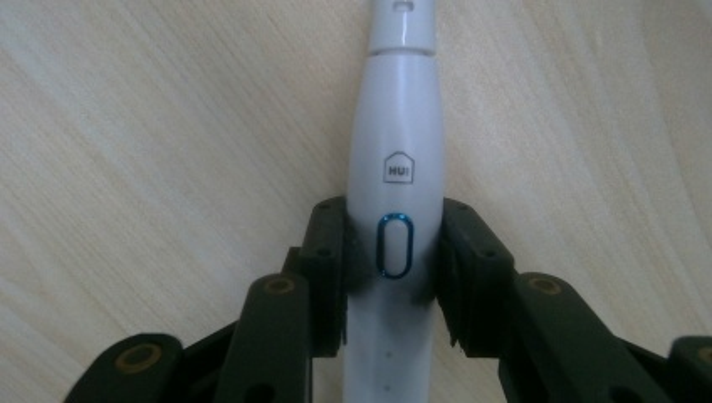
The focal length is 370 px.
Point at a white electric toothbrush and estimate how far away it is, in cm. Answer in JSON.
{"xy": [397, 167], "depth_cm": 8.1}
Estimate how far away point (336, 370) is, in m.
0.121
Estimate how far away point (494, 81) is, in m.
0.104
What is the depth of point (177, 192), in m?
0.110
